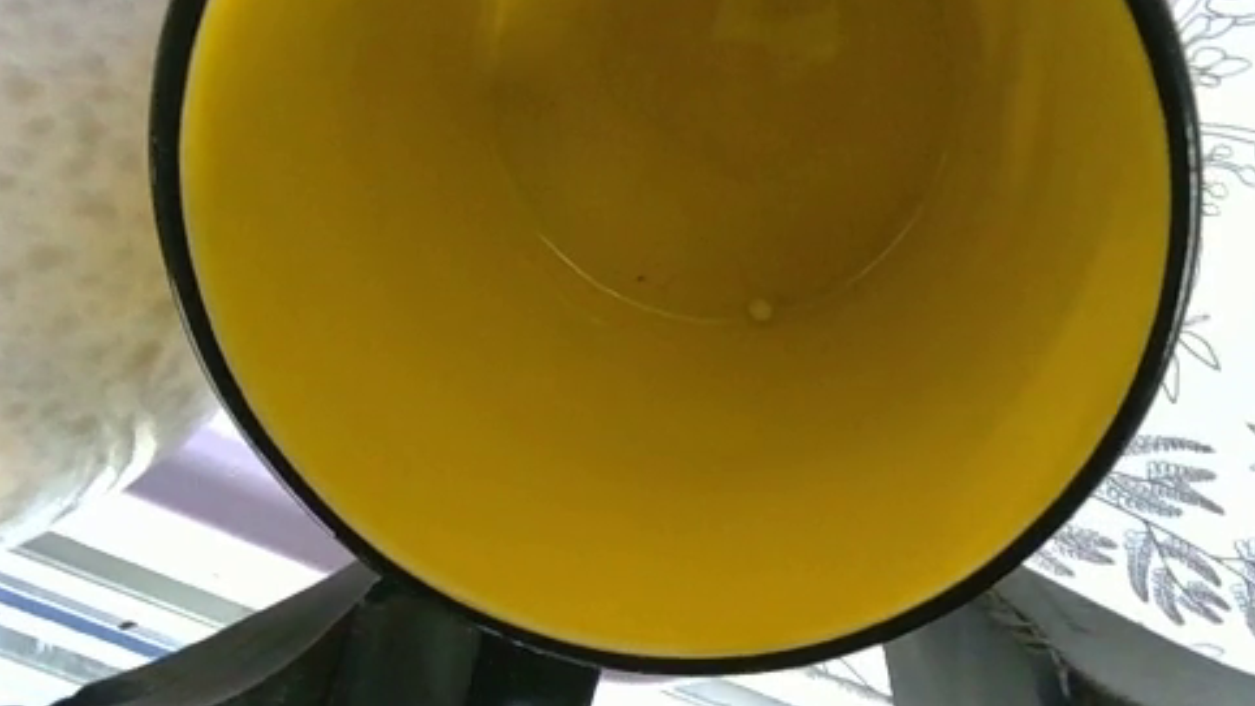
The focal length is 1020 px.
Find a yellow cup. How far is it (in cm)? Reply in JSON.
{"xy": [675, 136], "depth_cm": 15.0}
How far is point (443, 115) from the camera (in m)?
0.128
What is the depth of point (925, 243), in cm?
13.8
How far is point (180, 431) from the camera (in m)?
0.135
